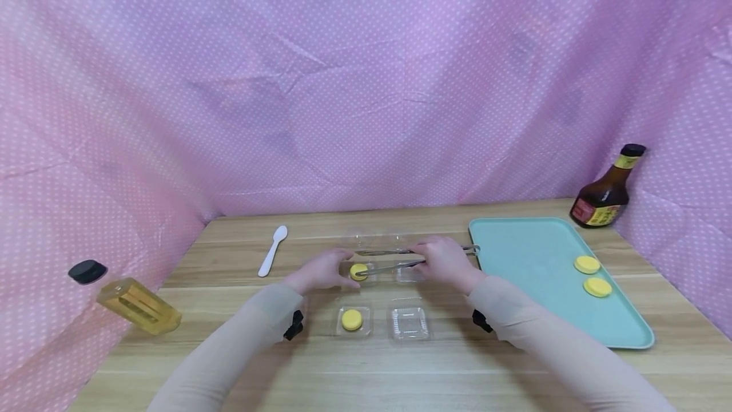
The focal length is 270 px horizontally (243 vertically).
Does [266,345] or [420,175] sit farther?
[420,175]

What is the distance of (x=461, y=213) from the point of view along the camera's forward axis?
27.36 inches

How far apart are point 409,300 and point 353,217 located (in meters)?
0.30

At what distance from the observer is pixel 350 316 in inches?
18.24

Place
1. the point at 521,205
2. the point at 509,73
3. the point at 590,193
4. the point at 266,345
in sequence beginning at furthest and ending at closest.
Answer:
the point at 521,205
the point at 590,193
the point at 509,73
the point at 266,345

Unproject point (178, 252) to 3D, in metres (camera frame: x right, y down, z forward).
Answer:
(-0.456, 0.123, 0.634)

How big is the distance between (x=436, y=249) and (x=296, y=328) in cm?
26.2

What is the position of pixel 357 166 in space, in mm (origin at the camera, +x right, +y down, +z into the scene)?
(-30, -105, 621)

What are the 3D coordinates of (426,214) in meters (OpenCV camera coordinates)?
(0.152, 0.023, 0.704)

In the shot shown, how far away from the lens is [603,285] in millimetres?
467

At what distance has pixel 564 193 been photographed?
2.211 feet

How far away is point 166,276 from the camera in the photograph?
0.60 m

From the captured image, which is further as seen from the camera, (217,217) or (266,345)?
(217,217)

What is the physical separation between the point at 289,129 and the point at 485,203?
530 mm

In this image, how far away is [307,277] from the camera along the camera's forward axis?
43.3cm

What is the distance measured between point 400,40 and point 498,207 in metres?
0.50

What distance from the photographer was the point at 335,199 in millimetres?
689

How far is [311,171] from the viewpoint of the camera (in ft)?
2.16

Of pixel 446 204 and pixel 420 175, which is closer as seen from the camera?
pixel 420 175

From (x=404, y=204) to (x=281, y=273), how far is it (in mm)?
357

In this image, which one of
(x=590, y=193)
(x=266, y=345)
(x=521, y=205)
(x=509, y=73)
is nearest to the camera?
(x=266, y=345)

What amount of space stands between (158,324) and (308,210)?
1.314 ft

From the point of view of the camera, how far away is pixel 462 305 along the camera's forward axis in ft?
1.55
